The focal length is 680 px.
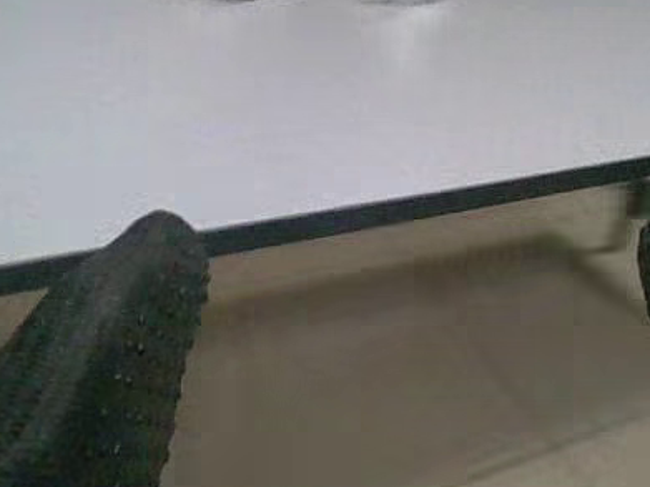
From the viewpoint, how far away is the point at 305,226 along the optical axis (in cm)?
30.5

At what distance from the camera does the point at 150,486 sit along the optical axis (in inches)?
3.22

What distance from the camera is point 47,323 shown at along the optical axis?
7.2 cm

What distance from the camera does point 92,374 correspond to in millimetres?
68

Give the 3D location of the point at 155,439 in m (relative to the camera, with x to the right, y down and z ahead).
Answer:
(-0.020, 0.023, 0.083)

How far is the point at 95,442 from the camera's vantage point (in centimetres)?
6.8

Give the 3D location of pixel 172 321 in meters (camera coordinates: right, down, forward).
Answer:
(-0.020, 0.010, 0.089)

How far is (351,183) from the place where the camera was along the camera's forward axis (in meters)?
0.323

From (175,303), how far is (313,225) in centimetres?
21.7

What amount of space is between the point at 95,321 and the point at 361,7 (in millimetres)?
546

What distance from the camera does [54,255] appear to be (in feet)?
0.899

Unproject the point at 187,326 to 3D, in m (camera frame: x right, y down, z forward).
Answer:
(-0.019, 0.011, 0.095)

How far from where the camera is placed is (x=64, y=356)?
6.8cm

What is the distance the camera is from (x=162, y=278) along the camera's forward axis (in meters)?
0.086
